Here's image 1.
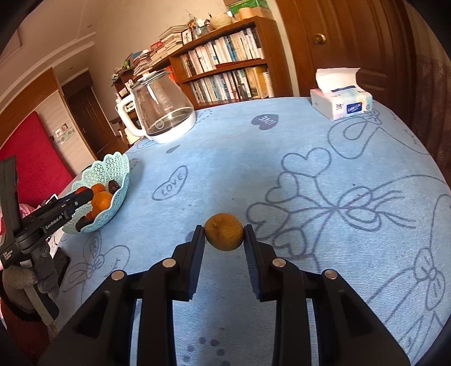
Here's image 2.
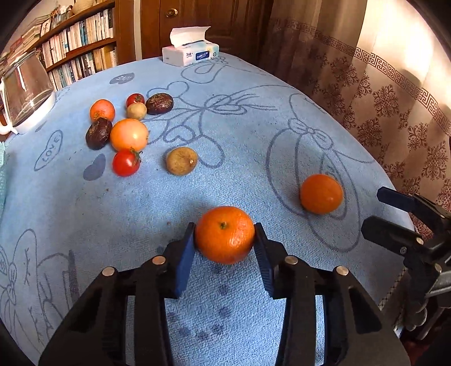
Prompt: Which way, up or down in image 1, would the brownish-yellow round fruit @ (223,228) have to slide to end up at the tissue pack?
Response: Up

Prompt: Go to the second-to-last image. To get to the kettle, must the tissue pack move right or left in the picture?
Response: Left

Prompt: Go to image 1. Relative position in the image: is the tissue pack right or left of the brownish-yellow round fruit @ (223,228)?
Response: Right

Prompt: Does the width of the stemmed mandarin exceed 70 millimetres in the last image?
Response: No

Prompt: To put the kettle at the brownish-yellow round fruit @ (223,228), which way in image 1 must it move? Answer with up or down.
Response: Down

